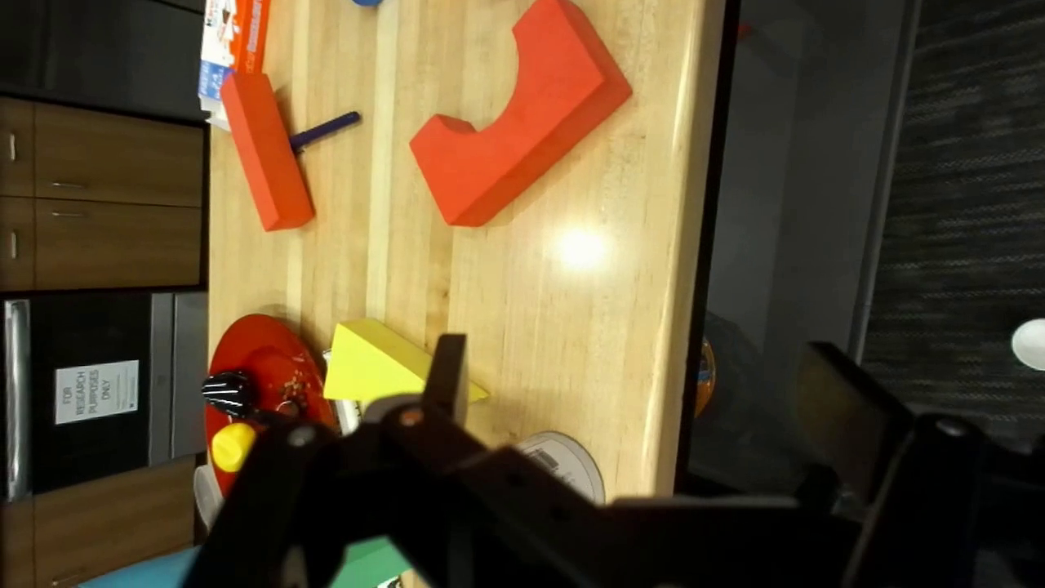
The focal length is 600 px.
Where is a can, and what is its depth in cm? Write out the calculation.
Location: (568, 461)
Edge pixels: (533, 434), (603, 484)
Size in pixels = sqrt((603 - 533)**2 + (484 - 434)**2) = 86 px
Real size ~ 5.8 cm
Depth = focal length * real size / size in pixels = 600 * 5.8 / 86 = 40.5 cm
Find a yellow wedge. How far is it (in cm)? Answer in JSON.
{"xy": [372, 368], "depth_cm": 48.9}
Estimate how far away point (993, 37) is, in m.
1.046
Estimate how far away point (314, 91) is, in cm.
57.7
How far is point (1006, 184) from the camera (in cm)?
105.4
